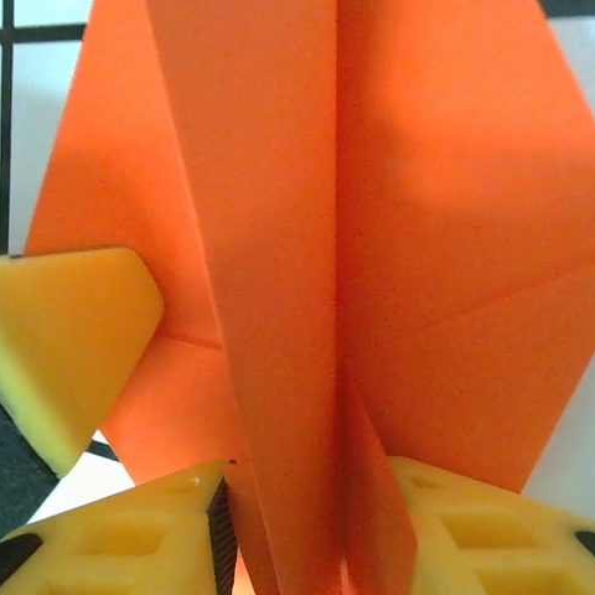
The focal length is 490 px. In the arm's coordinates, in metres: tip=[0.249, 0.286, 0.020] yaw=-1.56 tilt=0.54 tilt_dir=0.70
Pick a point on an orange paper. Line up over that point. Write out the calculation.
Orange paper: at (374, 191)
Going straight down, the gripper lands at: (304, 483)
Gap right in the picture ~ 0.015 m
Gap up in the picture ~ 0.054 m
Picture right, in the arm's axes = (cos(yaw), sin(yaw)) = (cos(-1.56), sin(-1.56)) = (0.011, -1.000)
Picture up, in the arm's axes = (-sin(yaw), cos(yaw)) = (1.000, 0.011)
Move = gap right * picture right + gap up * picture up = 0.015 * (0.011, -1.000) + 0.054 * (1.000, 0.011) = (0.054, -0.014) m
New position = tip + move = (0.249, 0.286) + (0.054, -0.014) = (0.303, 0.272) m
Length of the move = sqrt(0.054**2 + (-0.014)**2) = 0.056 m
Already lined up (within 0.02 m)? 0.056 >= 0.02, so no
